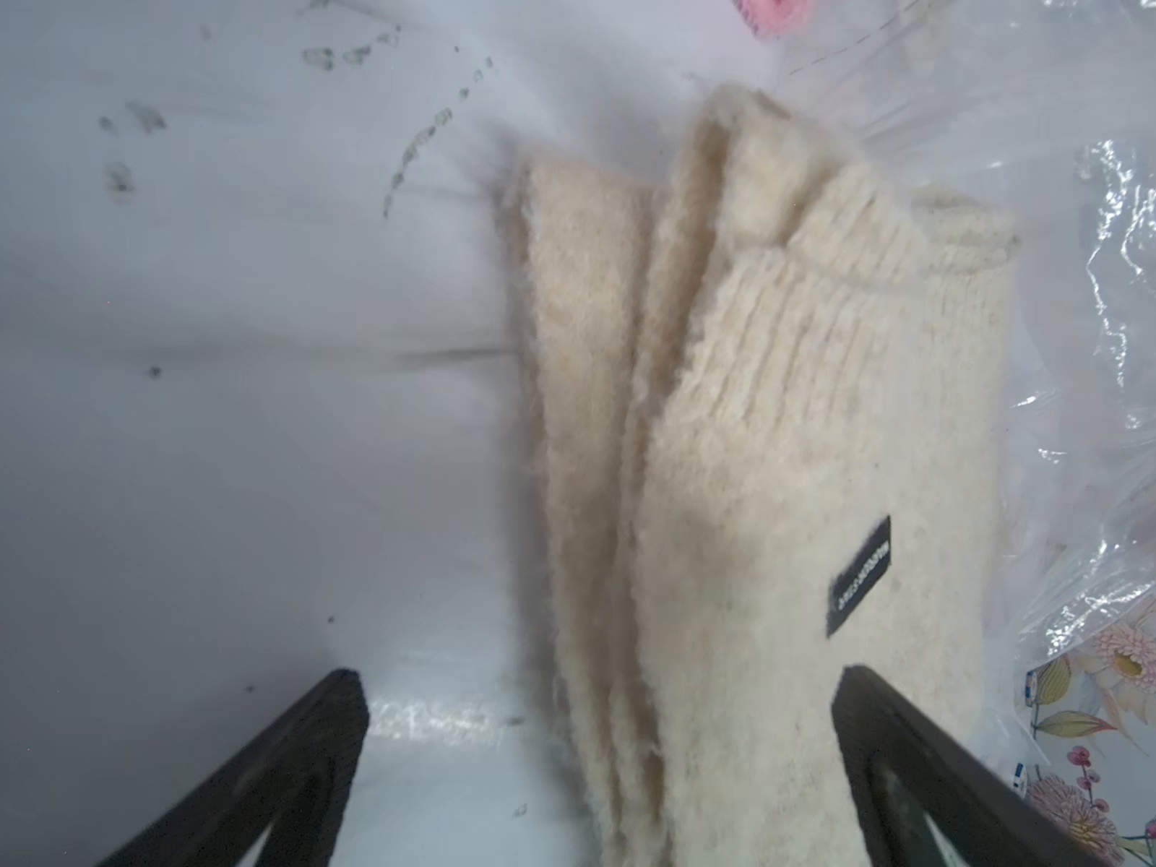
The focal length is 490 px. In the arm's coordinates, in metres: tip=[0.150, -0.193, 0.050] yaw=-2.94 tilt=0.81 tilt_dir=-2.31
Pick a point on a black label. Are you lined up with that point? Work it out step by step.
Black label: at (868, 567)
Going straight down, the gripper lands at: (505, 628)
Error right in the picture ≈ 0.117 m
Error up in the picture ≈ 0.002 m
Picture right, in the arm's axes = (cos(yaw), sin(yaw)) = (cos(-2.94), sin(-2.94)) = (-0.980, -0.200)
Picture up, in the arm's axes = (-sin(yaw), cos(yaw)) = (0.200, -0.980)
Move = error right × picture right + error up × picture up = 0.117 × (-0.980, -0.200) + 0.002 × (0.200, -0.980) = (-0.114, -0.025) m
Goal = tip + move = (0.150, -0.193) + (-0.114, -0.025) = (0.036, -0.218) m
Distance to move = √((-0.114)² + (-0.025)²) = 0.117 m
Lined up (within 0.02 m)? 0.117 ≥ 0.02, so no
